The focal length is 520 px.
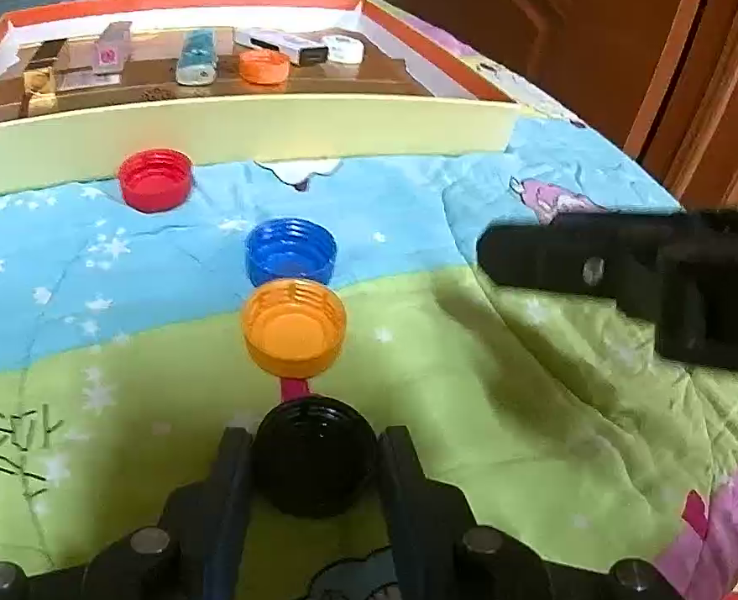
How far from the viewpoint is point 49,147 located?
0.567 ft

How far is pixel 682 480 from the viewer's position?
0.145 m

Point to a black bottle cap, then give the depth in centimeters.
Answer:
[314, 455], 11.3 centimeters

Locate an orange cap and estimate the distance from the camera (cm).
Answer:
[293, 327], 14.6 cm

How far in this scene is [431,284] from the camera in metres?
0.187

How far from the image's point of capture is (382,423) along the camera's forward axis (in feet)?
0.460

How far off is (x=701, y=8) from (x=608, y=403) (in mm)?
606

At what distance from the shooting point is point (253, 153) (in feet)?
0.715

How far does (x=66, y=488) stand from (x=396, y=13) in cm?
58.1

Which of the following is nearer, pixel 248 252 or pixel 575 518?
pixel 575 518

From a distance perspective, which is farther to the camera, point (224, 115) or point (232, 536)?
point (224, 115)

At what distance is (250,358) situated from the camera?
0.486 ft

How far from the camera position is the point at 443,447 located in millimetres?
138

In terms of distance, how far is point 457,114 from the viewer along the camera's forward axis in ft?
0.807

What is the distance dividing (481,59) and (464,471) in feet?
1.382

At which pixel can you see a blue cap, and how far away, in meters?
(291, 251), 0.180 meters

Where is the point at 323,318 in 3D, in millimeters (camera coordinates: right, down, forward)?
(-13, 6, 149)

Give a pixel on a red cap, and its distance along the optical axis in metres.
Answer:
(154, 180), 0.194 metres

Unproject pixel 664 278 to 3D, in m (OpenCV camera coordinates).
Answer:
(0.049, -0.004, 0.075)

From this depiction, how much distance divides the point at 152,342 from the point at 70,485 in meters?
0.051

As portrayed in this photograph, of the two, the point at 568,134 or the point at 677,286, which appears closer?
the point at 677,286

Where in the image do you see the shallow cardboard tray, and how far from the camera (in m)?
(207, 134), 0.201 m
